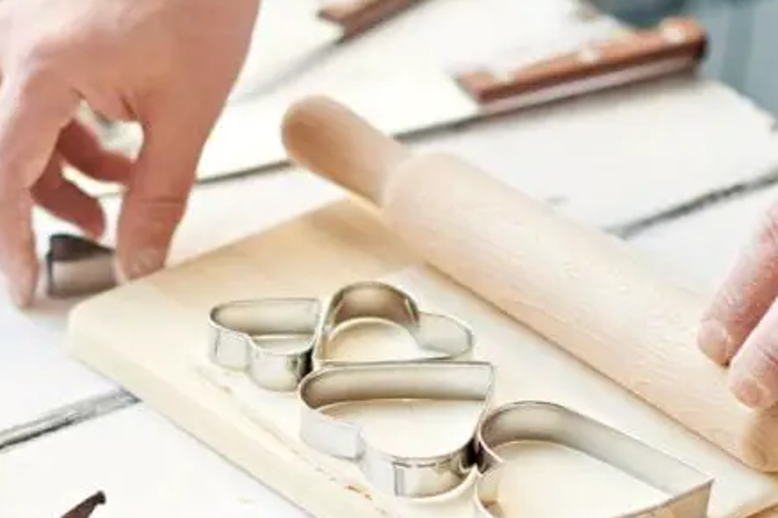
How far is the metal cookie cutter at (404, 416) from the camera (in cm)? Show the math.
Edges: (298, 394), (493, 394)
True span parallel to the image plane ≈ 9.6 cm
Span in pixels = 493 - 298 = 195 px
Focal length ≈ 2320 px
Depth = focal length · true span / span in pixels = 2320 · 9.6 / 195 = 114.2 cm
